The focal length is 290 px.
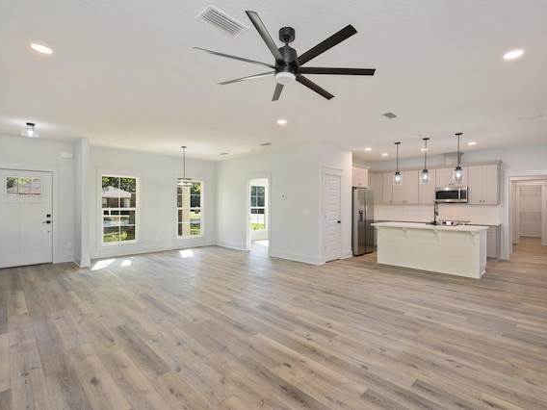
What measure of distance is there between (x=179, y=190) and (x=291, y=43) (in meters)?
7.16

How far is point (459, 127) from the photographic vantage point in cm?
502

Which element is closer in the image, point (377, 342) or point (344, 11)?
point (344, 11)

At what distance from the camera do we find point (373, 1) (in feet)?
6.41

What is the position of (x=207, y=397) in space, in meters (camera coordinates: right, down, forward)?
(-0.47, 1.38, 2.08)

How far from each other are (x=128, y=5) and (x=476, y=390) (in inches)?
148

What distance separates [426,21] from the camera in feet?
7.02

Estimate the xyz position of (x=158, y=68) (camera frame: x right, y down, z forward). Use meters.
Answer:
(-1.18, -1.40, 3.03)

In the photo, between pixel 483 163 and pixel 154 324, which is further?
pixel 483 163

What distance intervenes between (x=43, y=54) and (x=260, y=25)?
234 centimetres

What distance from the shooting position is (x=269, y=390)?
7.07 ft

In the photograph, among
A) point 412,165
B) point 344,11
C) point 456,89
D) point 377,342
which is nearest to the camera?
point 344,11

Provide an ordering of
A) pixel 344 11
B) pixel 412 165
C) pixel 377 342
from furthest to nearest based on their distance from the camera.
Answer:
pixel 412 165 > pixel 377 342 > pixel 344 11

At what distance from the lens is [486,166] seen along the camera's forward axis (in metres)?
6.94

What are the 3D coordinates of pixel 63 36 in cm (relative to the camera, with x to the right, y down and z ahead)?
(-174, -140, 249)

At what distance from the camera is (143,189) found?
26.4ft

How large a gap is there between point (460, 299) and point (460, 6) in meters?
3.71

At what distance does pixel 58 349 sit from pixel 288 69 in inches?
130

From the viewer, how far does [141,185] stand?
26.3 ft

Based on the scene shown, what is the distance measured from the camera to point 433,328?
10.2 feet

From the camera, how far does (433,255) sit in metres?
5.66

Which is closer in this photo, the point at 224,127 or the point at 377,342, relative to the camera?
the point at 377,342

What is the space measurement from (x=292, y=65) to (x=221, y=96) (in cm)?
184
